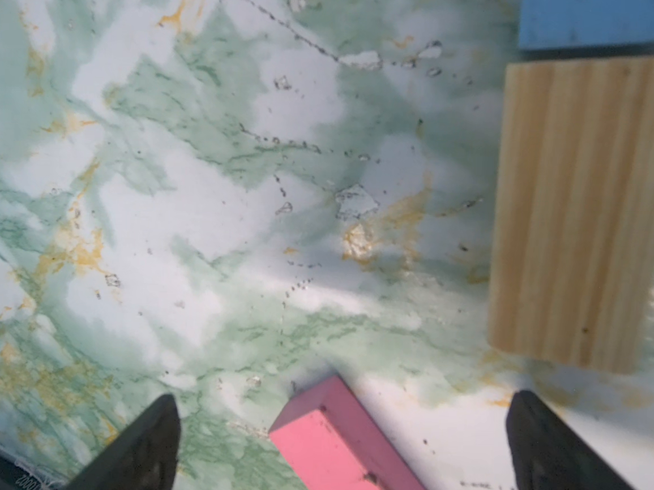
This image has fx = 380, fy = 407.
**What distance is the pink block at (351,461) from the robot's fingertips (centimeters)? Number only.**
3.3

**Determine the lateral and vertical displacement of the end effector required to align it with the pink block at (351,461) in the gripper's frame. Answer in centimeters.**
right by 0.5, down by 3.2

